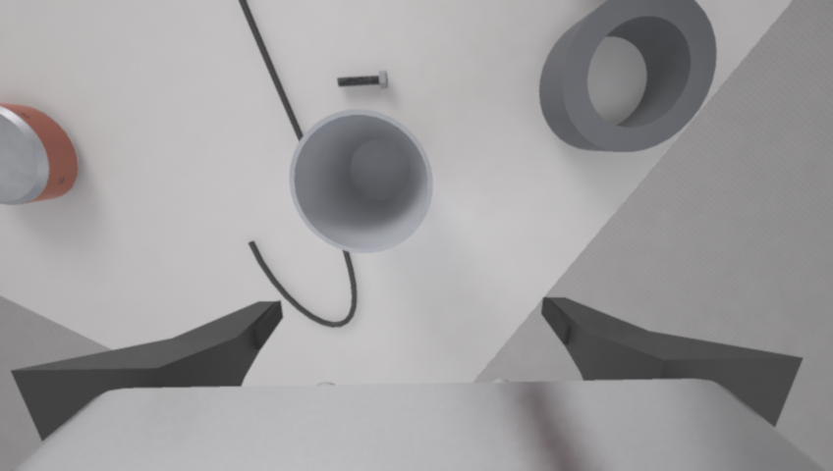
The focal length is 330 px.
If the end effector travels 14 inches straight along where it's pointed, does it stop short of the cup @ (360,181)? Answer: no
Estimate the left/right move needed to align the gripper with the cup @ (360,181). Give it in inches. Answer: 1.9 left
Looking at the gripper, is the surface at (454,310) off to its left or its right? Answer: right
What distance along the pointing axis separates the jaws from the bolt @ (364,80)? Give it in inches. Leave out the unit. Answer: 7.6
which closer to fingertip, the can @ (33,156) or the roll of tape @ (666,57) Answer: roll of tape
Tell me which way, left or right, the TCP should go for the surface at (434,76). Answer: right
